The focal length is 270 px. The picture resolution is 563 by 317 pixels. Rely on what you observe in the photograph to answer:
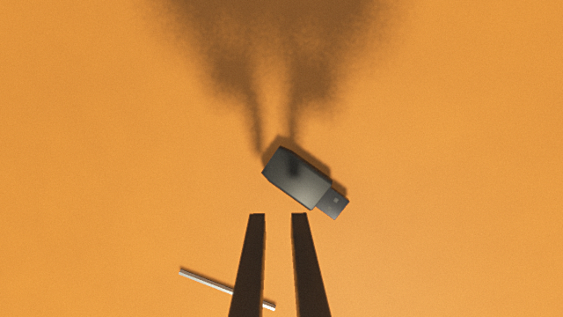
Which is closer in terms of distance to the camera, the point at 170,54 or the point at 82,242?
the point at 170,54

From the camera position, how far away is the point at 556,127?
0.116 meters

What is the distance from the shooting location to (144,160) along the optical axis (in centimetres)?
14.4

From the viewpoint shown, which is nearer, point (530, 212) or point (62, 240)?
point (530, 212)

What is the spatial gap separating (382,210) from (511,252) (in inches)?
2.50

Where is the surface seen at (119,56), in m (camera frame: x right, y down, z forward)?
(-0.082, -0.051, 0.135)

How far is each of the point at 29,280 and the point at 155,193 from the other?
10.9 centimetres

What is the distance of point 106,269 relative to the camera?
0.526ft

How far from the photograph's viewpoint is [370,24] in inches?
4.66

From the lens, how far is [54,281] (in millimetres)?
167

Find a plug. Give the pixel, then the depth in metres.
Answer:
(303, 182), 0.127 metres

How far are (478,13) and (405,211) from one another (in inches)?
3.60

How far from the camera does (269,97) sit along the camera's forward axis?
13.0 cm

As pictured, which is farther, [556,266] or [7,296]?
[7,296]

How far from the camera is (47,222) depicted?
0.159 meters

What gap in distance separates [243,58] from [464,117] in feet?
0.344

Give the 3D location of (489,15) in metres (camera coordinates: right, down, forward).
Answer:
(0.087, -0.060, 0.112)

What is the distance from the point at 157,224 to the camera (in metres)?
0.150
